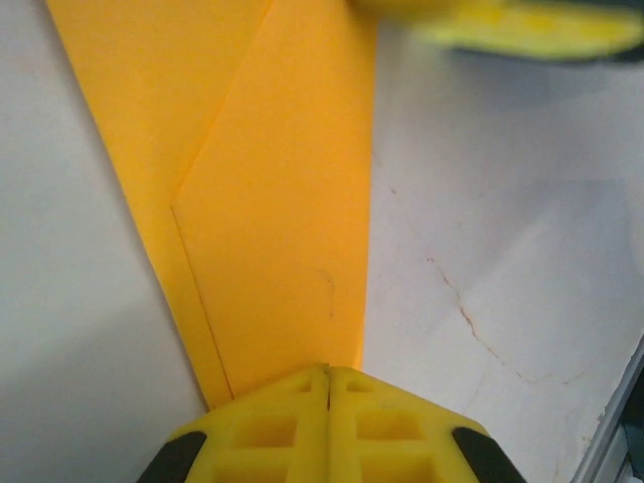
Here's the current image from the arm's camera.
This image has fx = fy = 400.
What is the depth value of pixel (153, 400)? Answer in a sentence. The estimated depth of pixel (153, 400) from the camera is 0.073 m.
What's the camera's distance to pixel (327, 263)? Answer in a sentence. The distance between the lens and pixel (327, 263) is 0.094 m.
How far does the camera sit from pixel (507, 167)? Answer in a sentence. The range from the camera to pixel (507, 167) is 0.138 m.
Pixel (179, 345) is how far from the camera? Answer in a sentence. The distance from the camera to pixel (179, 345) is 0.075 m.
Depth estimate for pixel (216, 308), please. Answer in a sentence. Pixel (216, 308) lies at roughly 0.078 m from the camera.
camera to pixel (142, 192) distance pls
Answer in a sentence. From the lens, pixel (142, 192) is about 0.069 m away.
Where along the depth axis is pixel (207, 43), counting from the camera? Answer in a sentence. Pixel (207, 43) lies at roughly 0.074 m from the camera.
